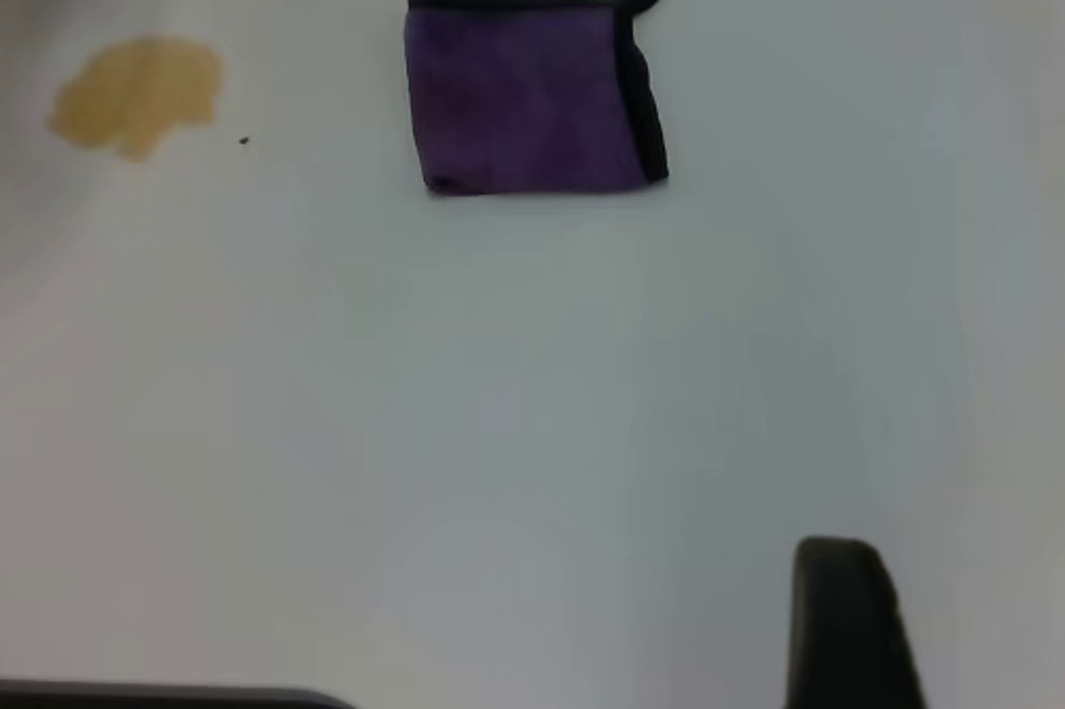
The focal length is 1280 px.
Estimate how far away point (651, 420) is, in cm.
52.1
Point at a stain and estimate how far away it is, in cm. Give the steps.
Position in the image: (134, 98)
Endpoints: (77, 76), (213, 115)
Apparent size = √((213 - 77)² + (115 - 76)²) = 141 px
Real size ≈ 7.0 cm
Distance = focal length × real size / apparent size = 1280 × 7.0 / 141 = 63.5 cm
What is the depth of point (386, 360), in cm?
53.4
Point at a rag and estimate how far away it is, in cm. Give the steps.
Position in the image: (536, 98)
Endpoints: (410, 80), (649, 77)
Apparent size = √((649 - 410)² + (80 - 77)²) = 239 px
Real size ≈ 11.1 cm
Distance = focal length × real size / apparent size = 1280 × 11.1 / 239 = 59.4 cm
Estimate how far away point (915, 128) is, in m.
0.60
